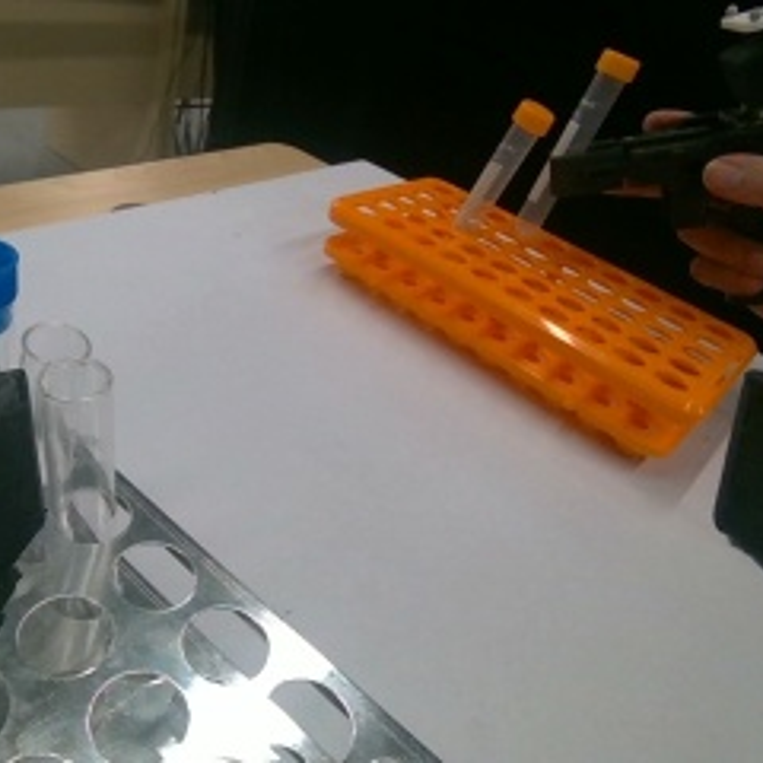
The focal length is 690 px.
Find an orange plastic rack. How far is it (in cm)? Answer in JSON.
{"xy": [599, 341], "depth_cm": 36.4}
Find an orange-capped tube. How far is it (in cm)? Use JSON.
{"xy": [532, 119], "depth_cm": 38.6}
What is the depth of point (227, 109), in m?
1.451
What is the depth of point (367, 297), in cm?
44.0
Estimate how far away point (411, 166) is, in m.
1.327
